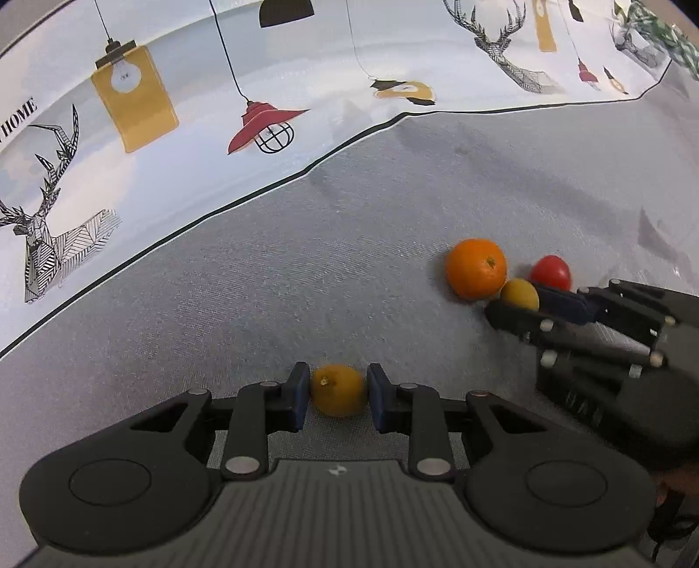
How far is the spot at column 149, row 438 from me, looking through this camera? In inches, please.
Approximately 2.5 in.

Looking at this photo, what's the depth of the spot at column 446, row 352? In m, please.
The spot at column 446, row 352 sits about 0.169 m away.

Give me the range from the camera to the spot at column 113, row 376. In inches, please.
Maybe 6.3 in.

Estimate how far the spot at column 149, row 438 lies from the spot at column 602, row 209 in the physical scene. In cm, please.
About 33.8 cm.

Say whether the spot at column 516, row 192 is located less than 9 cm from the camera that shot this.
No

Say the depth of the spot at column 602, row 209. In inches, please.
I'd say 8.4 in.

